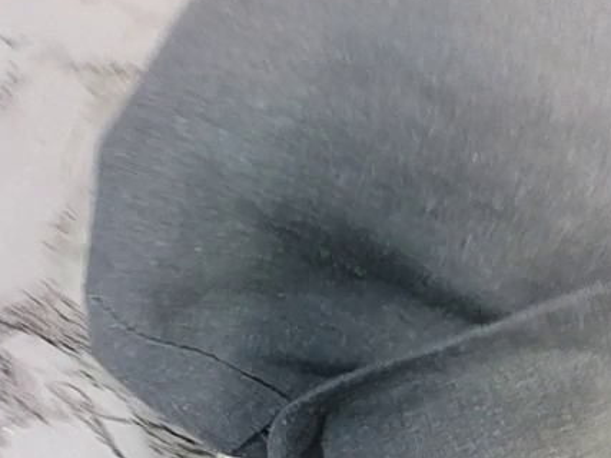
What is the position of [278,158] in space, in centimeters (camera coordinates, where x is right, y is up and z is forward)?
(-0.8, 2.0, 14.0)

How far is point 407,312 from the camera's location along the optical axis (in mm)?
129

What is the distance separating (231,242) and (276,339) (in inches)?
1.19

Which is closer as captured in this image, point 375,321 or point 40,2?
point 375,321

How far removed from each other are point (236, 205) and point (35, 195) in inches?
2.64

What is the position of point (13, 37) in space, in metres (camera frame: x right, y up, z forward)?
(-0.105, 0.070, 0.147)

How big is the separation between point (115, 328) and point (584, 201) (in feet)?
0.462

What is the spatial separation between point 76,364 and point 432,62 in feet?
0.465

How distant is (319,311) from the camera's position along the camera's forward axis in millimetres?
130

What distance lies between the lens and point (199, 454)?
132 millimetres

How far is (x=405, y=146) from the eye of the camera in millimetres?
137

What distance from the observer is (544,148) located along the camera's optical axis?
0.430ft

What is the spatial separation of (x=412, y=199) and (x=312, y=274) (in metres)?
0.034

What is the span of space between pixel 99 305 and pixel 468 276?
10.6 centimetres

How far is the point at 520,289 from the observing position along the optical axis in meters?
0.126

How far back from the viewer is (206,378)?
0.423 ft

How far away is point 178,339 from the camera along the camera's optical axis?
0.132 m

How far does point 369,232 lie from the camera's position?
13.4cm

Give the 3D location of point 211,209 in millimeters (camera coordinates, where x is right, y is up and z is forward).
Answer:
(-27, 6, 139)
